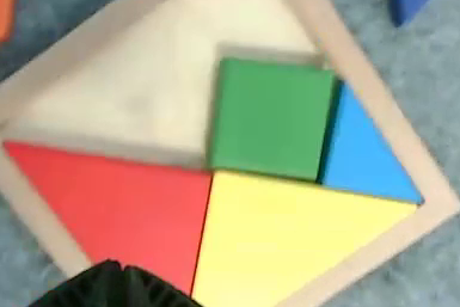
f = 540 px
- The green square located at (271, 106) is where the small blue triangle located at (362, 164) has to end up. Which way does it move, left or right?
= left
- Would a person carrying the green square located at (271, 106) over to the red triangle located at (134, 214) have to move it toward the right or the left side of the photo?
= left
- Which is it in the photo: is the small blue triangle located at (362, 164) to the left or to the right of the yellow triangle located at (277, 234)?
= right
- Is the green square located at (271, 106) too wide for the jaws at an opening of 7 cm?
= No
- Against the small blue triangle located at (362, 164), is the red triangle located at (134, 214) down or up in the picture?
= down
- Picture-wise, does getting the red triangle located at (134, 214) to the green square located at (271, 106) require moving it down or up?
= up
